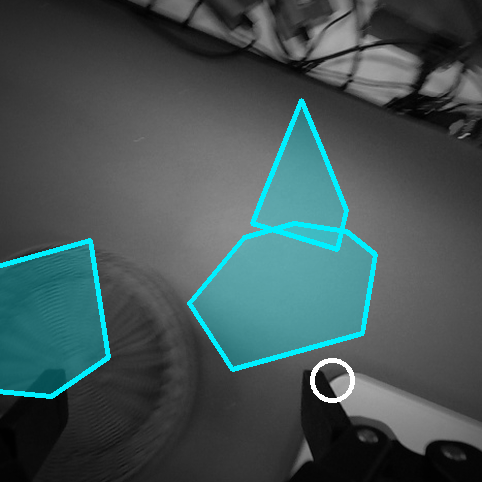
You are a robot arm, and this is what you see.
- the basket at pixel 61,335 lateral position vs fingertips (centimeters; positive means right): -18.1
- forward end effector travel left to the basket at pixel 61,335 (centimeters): 32.3
